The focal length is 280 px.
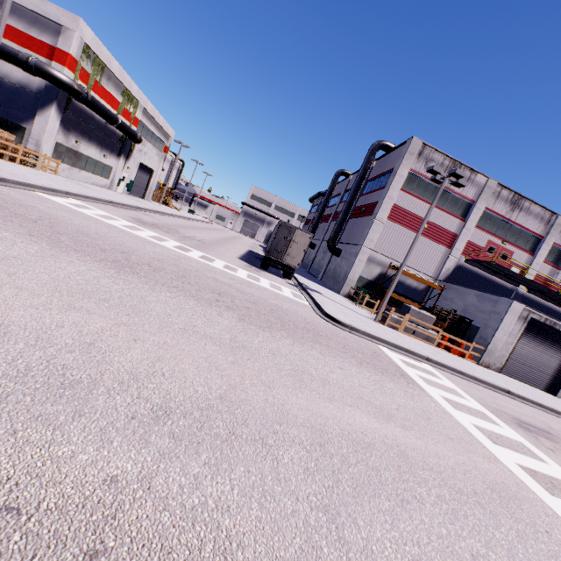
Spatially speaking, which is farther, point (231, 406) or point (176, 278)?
point (176, 278)

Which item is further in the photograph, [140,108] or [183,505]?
[140,108]

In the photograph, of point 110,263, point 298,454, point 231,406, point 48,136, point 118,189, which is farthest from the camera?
point 118,189

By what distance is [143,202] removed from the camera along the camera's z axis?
34531mm

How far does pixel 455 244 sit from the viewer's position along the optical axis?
1016 inches

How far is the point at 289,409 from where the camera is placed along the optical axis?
4672 mm

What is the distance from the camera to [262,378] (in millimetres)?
5312

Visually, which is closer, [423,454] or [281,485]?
[281,485]

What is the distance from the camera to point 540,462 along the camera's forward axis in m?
7.22

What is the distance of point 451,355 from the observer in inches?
713

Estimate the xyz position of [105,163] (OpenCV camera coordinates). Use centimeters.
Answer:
(-1829, -1224, 2934)

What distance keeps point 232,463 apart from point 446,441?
5.24 meters

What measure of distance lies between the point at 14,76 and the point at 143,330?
1072 inches

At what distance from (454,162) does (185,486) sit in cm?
3008

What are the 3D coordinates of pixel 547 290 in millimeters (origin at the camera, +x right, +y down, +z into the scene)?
(22912, 865, 24078)

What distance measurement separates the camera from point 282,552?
246 centimetres

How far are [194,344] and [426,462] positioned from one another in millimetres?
4687

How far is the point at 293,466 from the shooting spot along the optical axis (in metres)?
3.49

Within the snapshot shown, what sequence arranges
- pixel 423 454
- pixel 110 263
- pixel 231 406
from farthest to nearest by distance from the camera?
pixel 110 263, pixel 423 454, pixel 231 406

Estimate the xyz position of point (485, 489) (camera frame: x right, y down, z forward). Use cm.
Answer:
(354, 362, 485)

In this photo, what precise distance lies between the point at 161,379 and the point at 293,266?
17.5 m

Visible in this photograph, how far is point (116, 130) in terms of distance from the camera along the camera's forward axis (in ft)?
94.5

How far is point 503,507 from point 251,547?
4.65 meters
